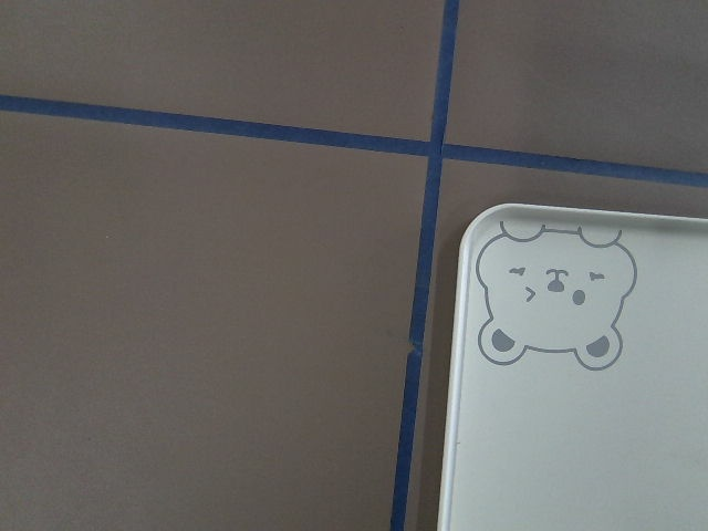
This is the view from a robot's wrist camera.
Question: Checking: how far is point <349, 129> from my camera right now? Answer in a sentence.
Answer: Point <349, 129> appears at a camera distance of 34.5 centimetres.

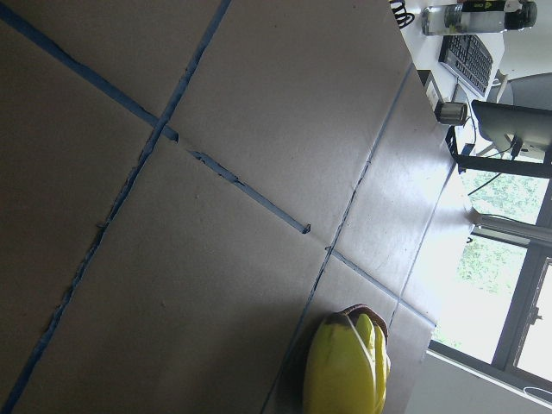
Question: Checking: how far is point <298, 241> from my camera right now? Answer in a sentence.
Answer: Point <298, 241> appears at a camera distance of 61.4 centimetres.

